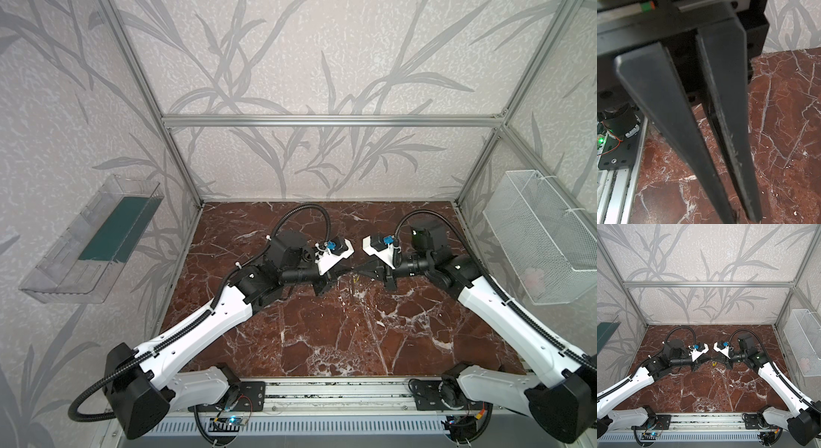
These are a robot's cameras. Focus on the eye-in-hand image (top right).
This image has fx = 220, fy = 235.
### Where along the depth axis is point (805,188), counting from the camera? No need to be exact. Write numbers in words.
Thirty-eight centimetres

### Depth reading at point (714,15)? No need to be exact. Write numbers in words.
Nine centimetres

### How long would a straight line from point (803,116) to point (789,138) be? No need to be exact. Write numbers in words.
Eight centimetres

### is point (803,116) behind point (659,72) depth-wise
Yes

